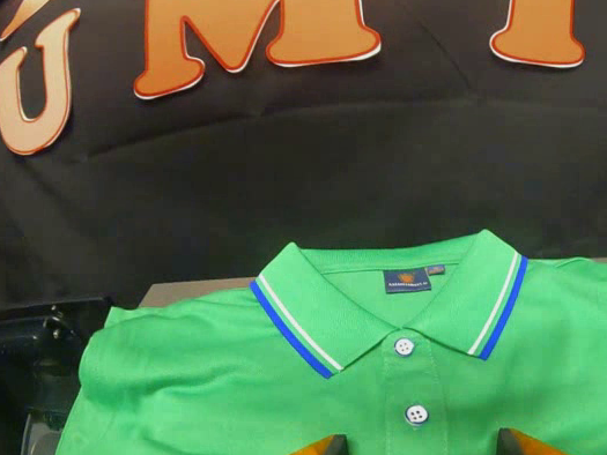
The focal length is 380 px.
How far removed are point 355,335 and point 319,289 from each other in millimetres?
45

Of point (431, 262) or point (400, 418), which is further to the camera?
point (431, 262)

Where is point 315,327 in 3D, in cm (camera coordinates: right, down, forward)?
(0.5, 6.3, 20.4)

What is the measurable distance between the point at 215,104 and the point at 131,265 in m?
0.390

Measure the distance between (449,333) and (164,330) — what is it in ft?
0.577

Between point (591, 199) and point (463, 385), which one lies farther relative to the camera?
point (591, 199)

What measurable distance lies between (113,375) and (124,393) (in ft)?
0.048

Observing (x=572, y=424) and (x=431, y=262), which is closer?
(x=572, y=424)

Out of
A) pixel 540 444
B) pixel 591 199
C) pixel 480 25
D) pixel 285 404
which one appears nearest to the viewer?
pixel 540 444

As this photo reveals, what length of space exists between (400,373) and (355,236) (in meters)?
0.489

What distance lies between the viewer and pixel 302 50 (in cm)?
50.6

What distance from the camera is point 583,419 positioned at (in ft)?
0.363

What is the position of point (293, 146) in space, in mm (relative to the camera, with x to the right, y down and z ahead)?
(-22, -145, 582)

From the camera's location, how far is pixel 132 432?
0.167 meters

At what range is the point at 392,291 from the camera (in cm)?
22.1

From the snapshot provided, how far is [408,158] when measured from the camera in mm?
570

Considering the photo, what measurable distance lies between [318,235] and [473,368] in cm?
50.5

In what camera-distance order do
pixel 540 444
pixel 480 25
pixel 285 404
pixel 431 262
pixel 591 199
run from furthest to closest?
1. pixel 591 199
2. pixel 480 25
3. pixel 431 262
4. pixel 285 404
5. pixel 540 444

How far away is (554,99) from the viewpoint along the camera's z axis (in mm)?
480

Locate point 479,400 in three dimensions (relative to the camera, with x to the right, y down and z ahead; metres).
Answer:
(0.075, 0.088, 0.138)

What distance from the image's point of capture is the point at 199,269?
2.326 feet

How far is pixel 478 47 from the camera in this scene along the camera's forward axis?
0.467 meters

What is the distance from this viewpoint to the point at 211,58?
52.4cm
